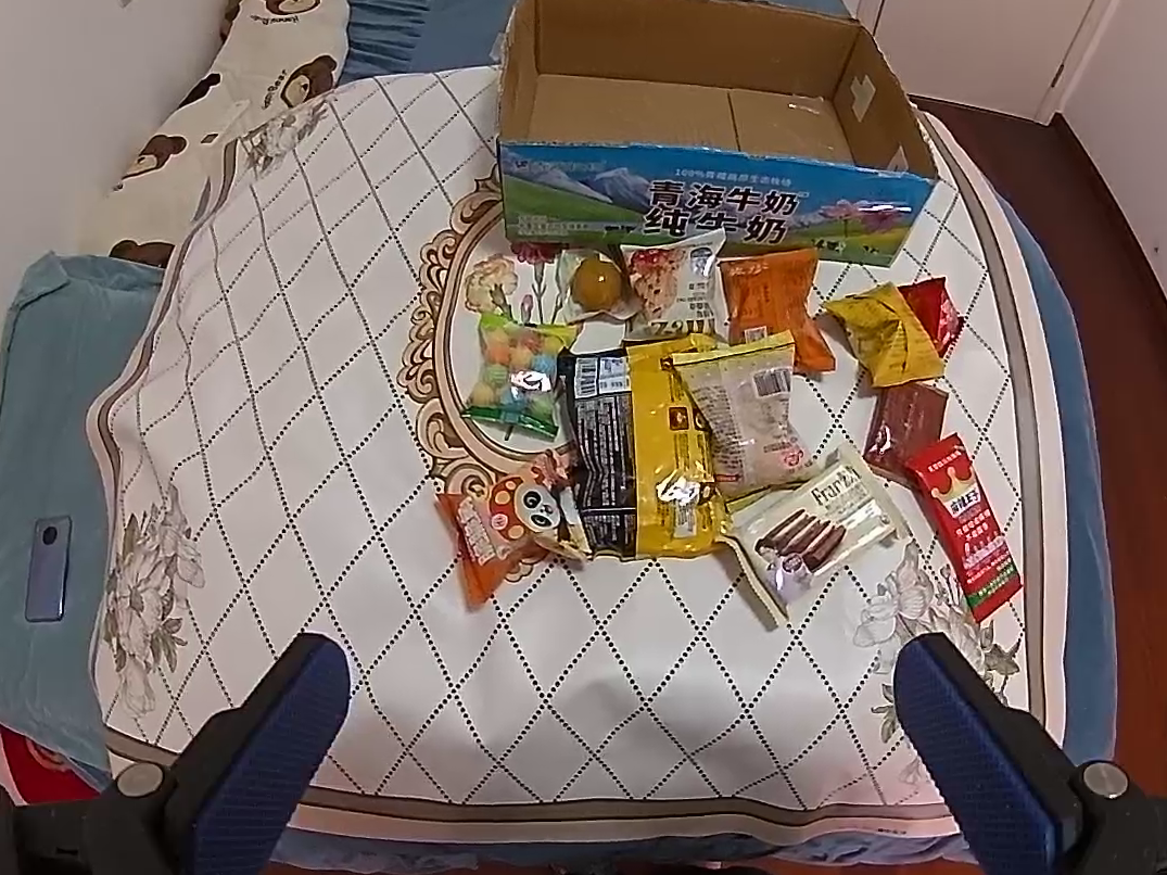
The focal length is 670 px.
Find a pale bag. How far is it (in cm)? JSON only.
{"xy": [750, 411], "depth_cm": 46.3}
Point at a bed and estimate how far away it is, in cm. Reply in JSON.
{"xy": [72, 466], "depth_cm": 70.0}
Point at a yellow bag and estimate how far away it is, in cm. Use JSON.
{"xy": [669, 455], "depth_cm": 46.4}
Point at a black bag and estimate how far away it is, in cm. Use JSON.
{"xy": [598, 455], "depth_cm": 46.7}
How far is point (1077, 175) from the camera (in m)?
1.82
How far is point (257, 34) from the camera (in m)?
1.09
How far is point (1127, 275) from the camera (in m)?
1.63
